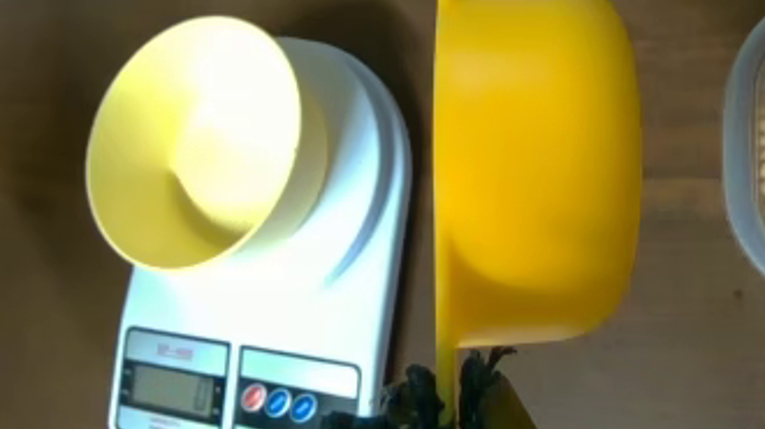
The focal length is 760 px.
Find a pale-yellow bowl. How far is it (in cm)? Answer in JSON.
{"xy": [207, 154], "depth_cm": 38.7}
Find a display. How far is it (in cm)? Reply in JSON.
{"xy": [165, 390], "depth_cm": 38.4}
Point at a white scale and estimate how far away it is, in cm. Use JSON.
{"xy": [253, 339], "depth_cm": 36.9}
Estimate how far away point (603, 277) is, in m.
0.10
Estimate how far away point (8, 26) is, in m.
0.53
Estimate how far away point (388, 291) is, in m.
0.35
